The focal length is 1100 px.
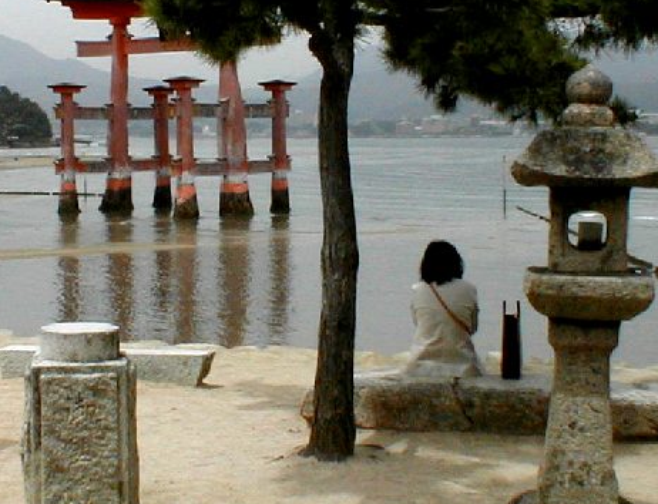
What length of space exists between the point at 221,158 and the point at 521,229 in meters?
9.97

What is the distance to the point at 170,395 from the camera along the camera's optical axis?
27.0 feet

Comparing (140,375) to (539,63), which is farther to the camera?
(140,375)

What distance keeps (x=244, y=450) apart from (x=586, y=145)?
10.1 ft

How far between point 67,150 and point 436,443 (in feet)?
88.3

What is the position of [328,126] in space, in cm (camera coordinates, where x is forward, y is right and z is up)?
(659, 0, 76)

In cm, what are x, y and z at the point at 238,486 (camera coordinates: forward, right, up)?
(594, -49, -126)

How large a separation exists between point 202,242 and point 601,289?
20.9 m

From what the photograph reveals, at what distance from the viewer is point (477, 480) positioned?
6086 mm

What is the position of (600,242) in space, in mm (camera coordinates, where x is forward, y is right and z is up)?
(4570, 1116, 40)

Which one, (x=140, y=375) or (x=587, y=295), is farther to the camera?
(x=140, y=375)

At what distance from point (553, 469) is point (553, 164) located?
126cm

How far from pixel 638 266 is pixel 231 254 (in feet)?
59.6

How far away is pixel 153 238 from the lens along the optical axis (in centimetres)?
2624

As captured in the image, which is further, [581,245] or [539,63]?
[539,63]

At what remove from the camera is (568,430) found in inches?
183

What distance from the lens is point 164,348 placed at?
9.05 metres

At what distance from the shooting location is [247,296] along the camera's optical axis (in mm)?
16673

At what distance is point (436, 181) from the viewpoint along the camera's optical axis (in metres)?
64.2

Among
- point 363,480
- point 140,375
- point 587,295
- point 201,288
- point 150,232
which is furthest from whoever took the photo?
point 150,232

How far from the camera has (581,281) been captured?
4.47 m

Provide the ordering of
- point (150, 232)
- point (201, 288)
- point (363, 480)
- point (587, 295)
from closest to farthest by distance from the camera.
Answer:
point (587, 295), point (363, 480), point (201, 288), point (150, 232)

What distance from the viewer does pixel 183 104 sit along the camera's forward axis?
1251 inches
